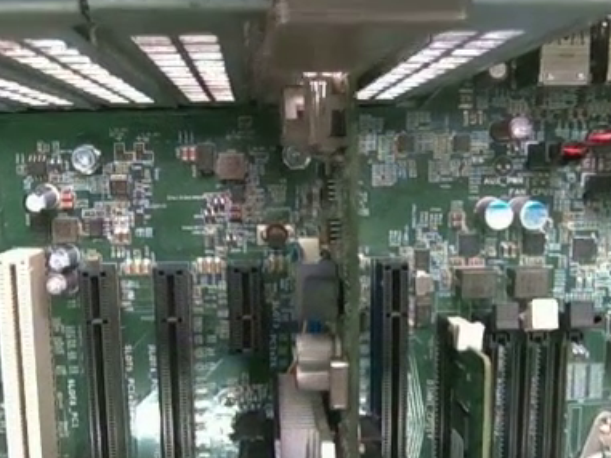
I'd like the distance from the camera to the spot at pixel (512, 221). (Unit: mm) Tell me briefly. That's 184 mm.
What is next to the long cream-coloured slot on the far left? A long black slot is just to the right of the cream-coloured one.
which is nearer, the spot at pixel (204, 289) or the spot at pixel (515, 42)
Tell me briefly. The closer one is the spot at pixel (515, 42).
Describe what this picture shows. It shows the inside of a computer, with a green circuit board covered in slots and small components, a card standing upright in the middle, and metal vents along the top.
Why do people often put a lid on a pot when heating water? The lid keeps heat in, so the water boils faster.
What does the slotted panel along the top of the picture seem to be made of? Grey metal
So how far away from us is the green motherboard near (182, 191) in this picture (mm)? Tell me briefly. It's 176 mm away.
